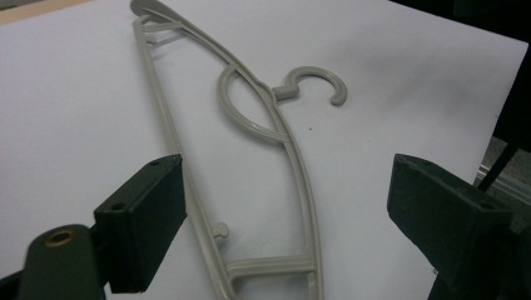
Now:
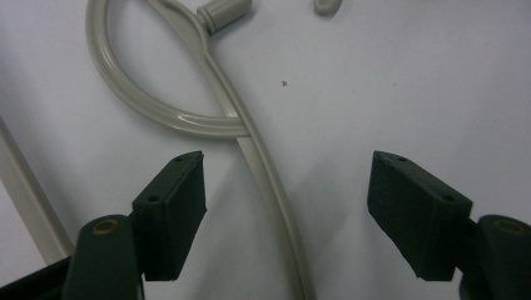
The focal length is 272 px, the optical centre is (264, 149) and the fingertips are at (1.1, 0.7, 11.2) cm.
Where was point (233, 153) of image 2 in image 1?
[279, 150]
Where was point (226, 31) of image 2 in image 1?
[283, 102]
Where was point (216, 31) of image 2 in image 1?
[279, 100]
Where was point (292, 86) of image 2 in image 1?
[314, 130]
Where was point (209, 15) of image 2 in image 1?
[278, 91]
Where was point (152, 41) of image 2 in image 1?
[245, 97]
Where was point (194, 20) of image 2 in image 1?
[271, 91]
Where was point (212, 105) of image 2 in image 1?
[271, 127]
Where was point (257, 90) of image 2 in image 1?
[296, 128]
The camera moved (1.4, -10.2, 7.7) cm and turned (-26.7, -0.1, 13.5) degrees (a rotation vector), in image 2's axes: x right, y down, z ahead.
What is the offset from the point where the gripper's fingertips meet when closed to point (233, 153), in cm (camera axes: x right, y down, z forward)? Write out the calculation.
In image 1: (279, 150)
Lens distortion: small
Without the rotation = (279, 150) rotated by (26.7, 0.1, -13.5) degrees = (265, 10)
Shift in y = 10 - 153 = -143 px
Pixels from centre = 10 - 149 = -139 px
Depth = (focal length * move down - pixels from centre * move ahead) / shift = (272 * (-10.2) - (-139) * 7.7) / (-143) = (-2774.4 - (-1070.3)) / (-143) = -1704.1 / (-143) = 11.9 cm
Right of the camera = (x - centre x) * depth / focal length = (233 - 264) * 11.9 / 272 = -1.4 cm
Down from the camera = (y - centre y) * depth / focal length = (153 - 149) * 11.9 / 272 = 0.2 cm
From the fingertips = (right, down, depth) - fingertips = (-1.4, 0.2, 11.9) - (1.1, 0.7, 11.2) = (-2.5, -0.5, 0.7) cm
Between the fingers? maybe
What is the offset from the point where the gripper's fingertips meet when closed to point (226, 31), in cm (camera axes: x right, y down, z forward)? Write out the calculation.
In image 1: (283, 102)
Lens distortion: small
Without the rotation = (283, 102) rotated by (26.7, 0.1, -13.5) degrees = (256, -55)
Shift in y = -55 - 31 = -86 px
Pixels from centre = -55 - 149 = -204 px
Depth = (focal length * move down - pixels from centre * move ahead) / shift = (272 * (-10.2) - (-204) * 7.7) / (-86) = (-2774.4 - (-1570.8)) / (-86) = -1203.6 / (-86) = 14.0 cm
Right of the camera = (x - centre x) * depth / focal length = (226 - 264) * 14.0 / 272 = -2.0 cm
Down from the camera = (y - centre y) * depth / focal length = (31 - 149) * 14.0 / 272 = -6.1 cm
From the fingertips = (right, down, depth) - fingertips = (-2.0, -6.1, 14.0) - (1.1, 0.7, 11.2) = (-3.1, -6.8, 2.8) cm
Between the fingers? no
